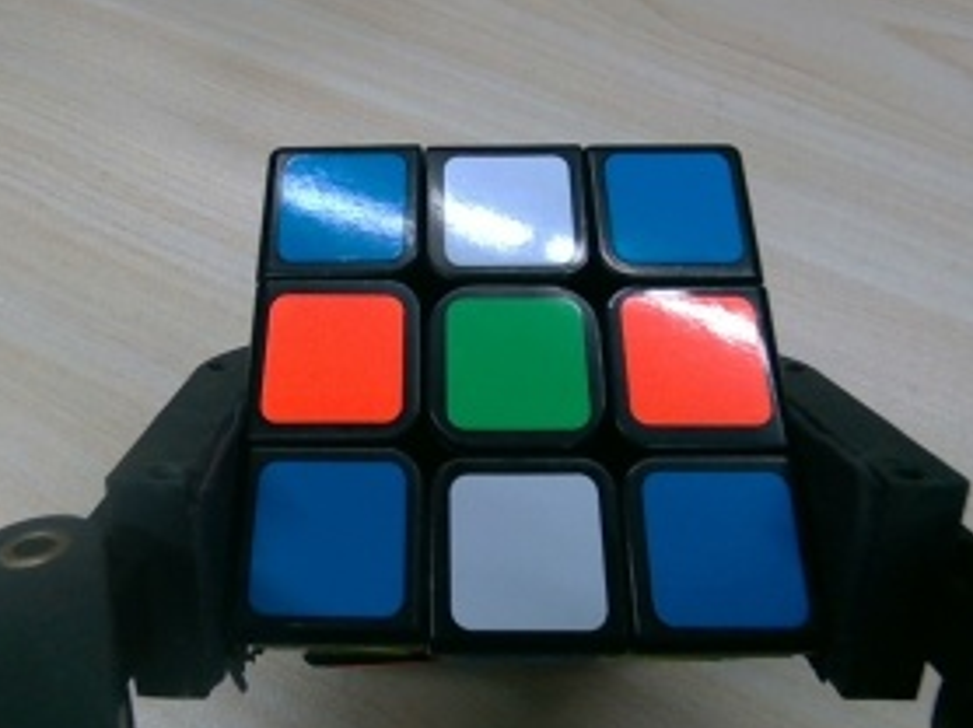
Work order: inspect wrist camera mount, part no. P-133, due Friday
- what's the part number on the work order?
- The part number is P-133.
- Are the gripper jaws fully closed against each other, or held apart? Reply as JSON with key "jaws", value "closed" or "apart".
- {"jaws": "apart"}
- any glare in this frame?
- Yes, there are bright reflections on some of the stickers, mostly along the top row and the right side of the middle row.
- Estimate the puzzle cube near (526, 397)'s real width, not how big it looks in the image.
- About 5.8 cm.
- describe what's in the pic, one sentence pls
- A 3x3 puzzle cube with blue, white, orange-red and green stickers sits between two black gripper fingers, with a light wood-grain surface behind it.
